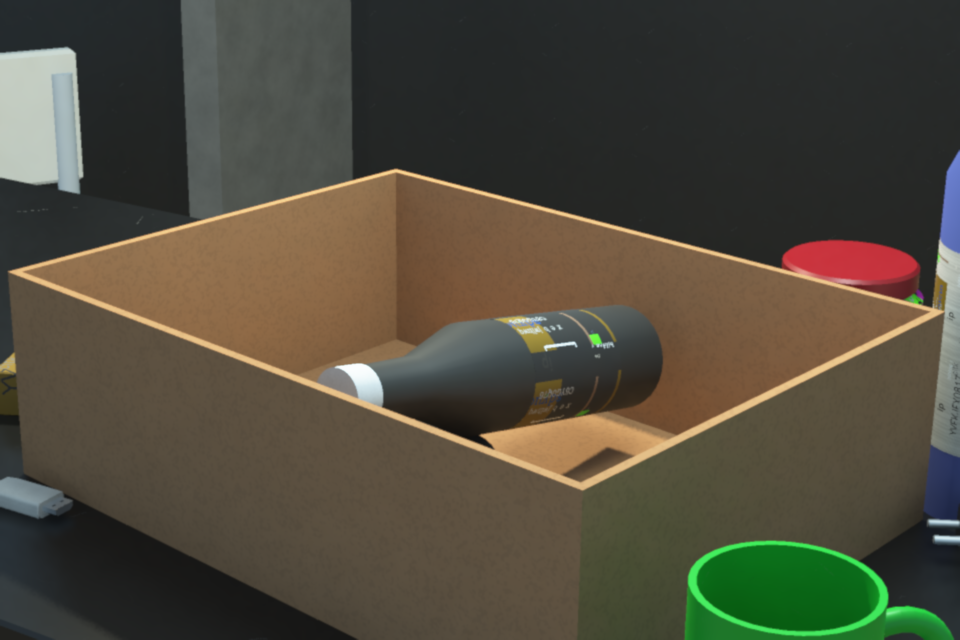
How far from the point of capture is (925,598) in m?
0.898

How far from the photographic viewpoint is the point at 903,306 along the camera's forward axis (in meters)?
0.950

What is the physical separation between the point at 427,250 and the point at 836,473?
0.378 m

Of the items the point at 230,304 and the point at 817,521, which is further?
the point at 230,304

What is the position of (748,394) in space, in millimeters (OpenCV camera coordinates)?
(154, 43, 1033)

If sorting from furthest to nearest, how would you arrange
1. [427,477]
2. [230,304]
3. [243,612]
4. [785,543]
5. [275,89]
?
[275,89]
[230,304]
[243,612]
[427,477]
[785,543]

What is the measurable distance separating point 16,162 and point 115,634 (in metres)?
1.645

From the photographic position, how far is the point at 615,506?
29.55 inches

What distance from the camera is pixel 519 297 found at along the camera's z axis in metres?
1.136

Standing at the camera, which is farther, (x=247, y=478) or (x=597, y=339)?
(x=597, y=339)

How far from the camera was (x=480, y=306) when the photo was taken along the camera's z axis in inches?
45.73

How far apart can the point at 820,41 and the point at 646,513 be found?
310.1cm

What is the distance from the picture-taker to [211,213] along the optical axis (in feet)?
9.515

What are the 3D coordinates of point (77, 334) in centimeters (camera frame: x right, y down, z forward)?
(-21.1, 0.8, 94.9)

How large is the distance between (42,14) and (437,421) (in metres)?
3.528

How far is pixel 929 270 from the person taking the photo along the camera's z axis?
382.5 centimetres

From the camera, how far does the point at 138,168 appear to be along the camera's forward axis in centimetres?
427.4
